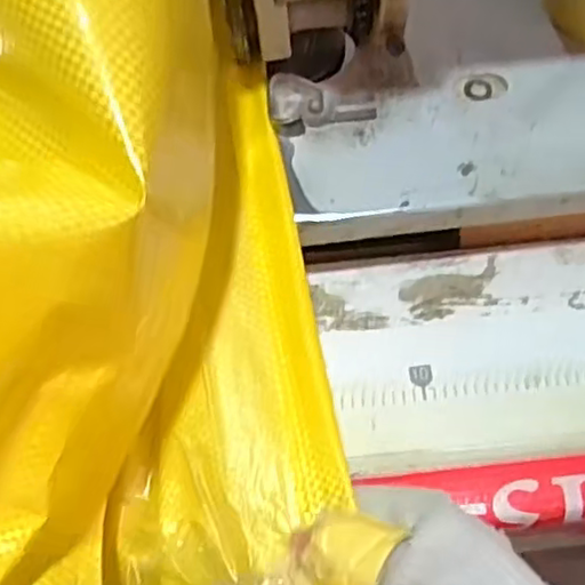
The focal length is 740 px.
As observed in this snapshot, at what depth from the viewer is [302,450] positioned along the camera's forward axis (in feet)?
0.96

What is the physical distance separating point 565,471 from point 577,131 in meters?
0.16

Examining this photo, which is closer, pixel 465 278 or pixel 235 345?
pixel 235 345

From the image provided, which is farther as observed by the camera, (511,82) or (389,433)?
(511,82)

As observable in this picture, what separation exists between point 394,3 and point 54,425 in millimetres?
234

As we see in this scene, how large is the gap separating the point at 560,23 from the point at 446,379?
19.6 cm

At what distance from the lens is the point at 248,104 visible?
0.38m

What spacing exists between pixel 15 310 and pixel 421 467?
19.8 centimetres

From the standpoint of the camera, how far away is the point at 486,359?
14.14 inches

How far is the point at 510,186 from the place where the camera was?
345 millimetres

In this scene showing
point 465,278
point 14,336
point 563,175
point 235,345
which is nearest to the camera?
point 14,336

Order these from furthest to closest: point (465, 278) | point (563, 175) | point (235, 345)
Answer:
point (465, 278), point (563, 175), point (235, 345)

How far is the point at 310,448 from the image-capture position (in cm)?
29.2

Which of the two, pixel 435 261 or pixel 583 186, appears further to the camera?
pixel 435 261

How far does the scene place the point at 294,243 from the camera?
33.3 cm

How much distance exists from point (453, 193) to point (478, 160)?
24 mm

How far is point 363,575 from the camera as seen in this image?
0.24m

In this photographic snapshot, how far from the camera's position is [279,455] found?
0.957 ft

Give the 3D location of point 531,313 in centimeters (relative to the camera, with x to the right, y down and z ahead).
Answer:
(12.3, 1.1, 37.0)

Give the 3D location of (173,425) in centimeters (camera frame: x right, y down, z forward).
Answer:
(-4.9, 5.6, 30.7)

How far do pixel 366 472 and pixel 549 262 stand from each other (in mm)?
151

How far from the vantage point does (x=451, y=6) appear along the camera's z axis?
1.346 feet

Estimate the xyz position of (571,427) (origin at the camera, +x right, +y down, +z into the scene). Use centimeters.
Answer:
(13.1, 6.4, 33.5)
